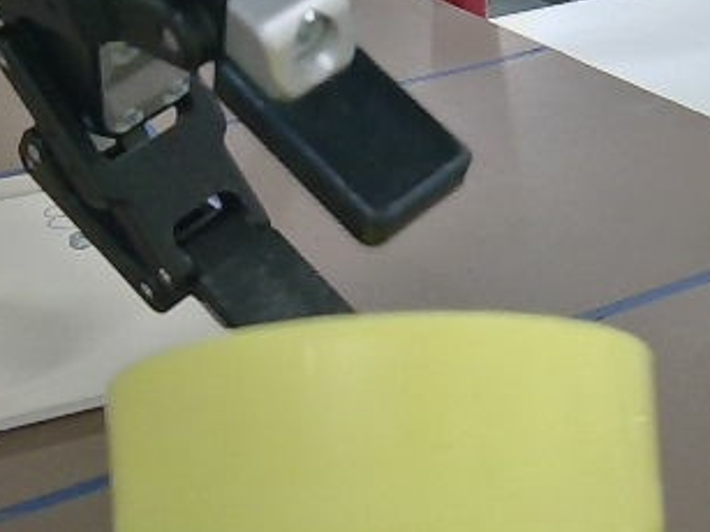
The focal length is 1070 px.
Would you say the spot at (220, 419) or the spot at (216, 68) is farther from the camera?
the spot at (216, 68)
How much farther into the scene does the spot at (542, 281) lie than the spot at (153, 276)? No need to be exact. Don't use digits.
thirty-seven centimetres
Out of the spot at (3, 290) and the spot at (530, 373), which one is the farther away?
the spot at (3, 290)
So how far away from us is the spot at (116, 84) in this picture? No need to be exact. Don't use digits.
twenty-four centimetres
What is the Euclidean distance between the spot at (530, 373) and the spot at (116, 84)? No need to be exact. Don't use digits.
fifteen centimetres
